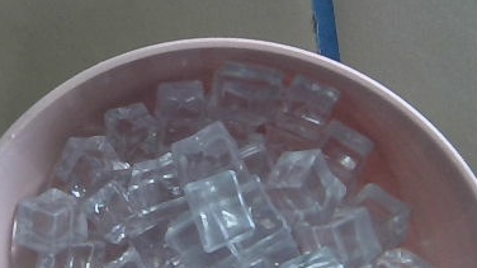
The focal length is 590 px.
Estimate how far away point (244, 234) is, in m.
0.242
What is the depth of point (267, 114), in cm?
23.9
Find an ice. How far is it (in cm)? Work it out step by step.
Pixel: (48, 220)
Endpoints: (12, 236), (80, 210)
Size in the image = √((80 − 12)² + (236 − 210)²) = 73 px
Actual size ≈ 3.1 cm
Depth = focal length × actual size ÷ size in the image = 590 × 3.1 ÷ 73 = 25.1 cm
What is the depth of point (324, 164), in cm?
23.9
